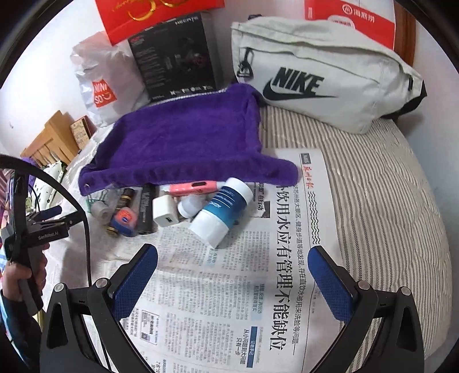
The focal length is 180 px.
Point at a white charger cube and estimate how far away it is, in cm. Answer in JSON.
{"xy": [165, 206], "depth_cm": 19.8}
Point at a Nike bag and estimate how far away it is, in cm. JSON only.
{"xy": [322, 70], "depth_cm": 21.0}
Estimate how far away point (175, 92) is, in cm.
42.2
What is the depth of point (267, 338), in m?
0.13
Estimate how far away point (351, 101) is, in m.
0.21
